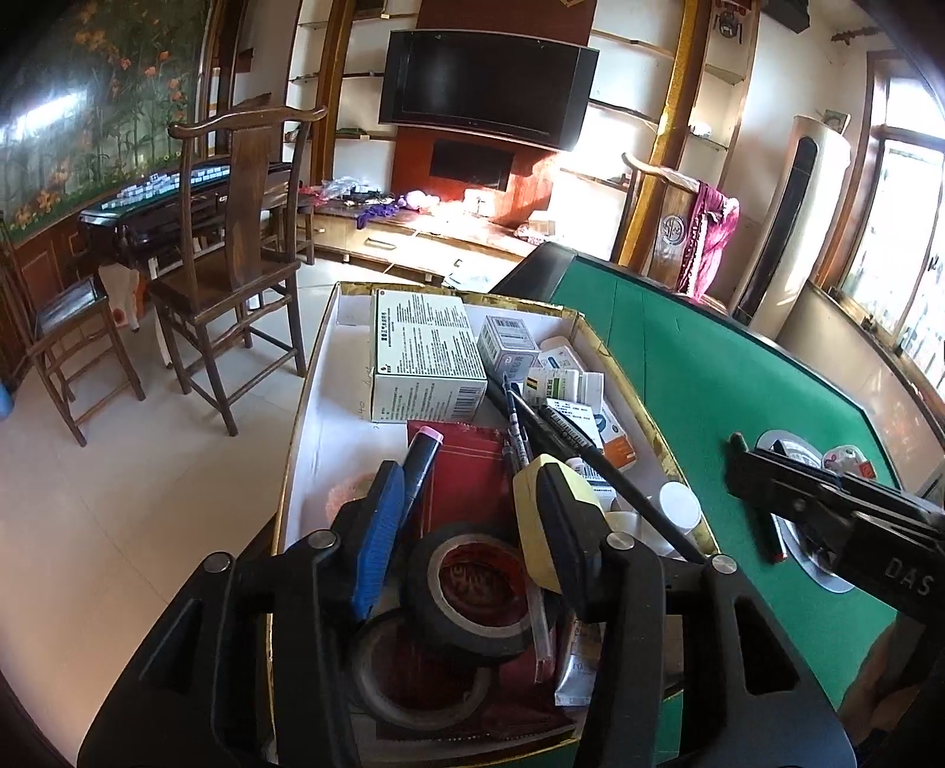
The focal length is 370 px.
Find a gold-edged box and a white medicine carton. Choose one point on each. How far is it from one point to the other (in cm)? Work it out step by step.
Gold-edged box: at (313, 380), depth ≈ 20.3 cm
White medicine carton: at (423, 355), depth ≈ 22.7 cm
Gap across the image ≈ 6.6 cm
Depth gap = 22.7 − 20.3 = 2.4 cm
Straight-line distance = √(gap across the image² + depth gap²) = √(6.6² + 2.4²) = 7.0 cm
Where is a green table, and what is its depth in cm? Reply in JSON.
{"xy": [697, 378], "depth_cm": 38.7}
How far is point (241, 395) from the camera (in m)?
1.093
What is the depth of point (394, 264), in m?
1.973
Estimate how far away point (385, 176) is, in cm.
217.5
